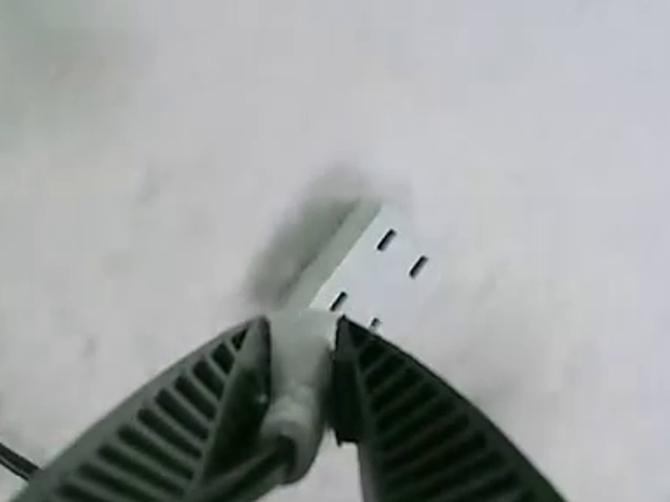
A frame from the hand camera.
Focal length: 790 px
Next, the distance between the spot at (151, 221) and the spot at (65, 35). Report lengths in cm. Reply in plain English.
Approximately 5.6 cm.
Report the depth value at the spot at (298, 254). Report lengths in cm. Reply in plain English.
Around 24.0 cm.
Would the spot at (217, 189) be more than 12 cm from the camera in this shot? Return a boolean.
true
The spot at (97, 231) is how far from the camera, in cm? Reply in plain English.
Approximately 21.9 cm.
Could you estimate how far the spot at (235, 310) is from the camera, in cm? Reply in plain English.
About 23.5 cm.
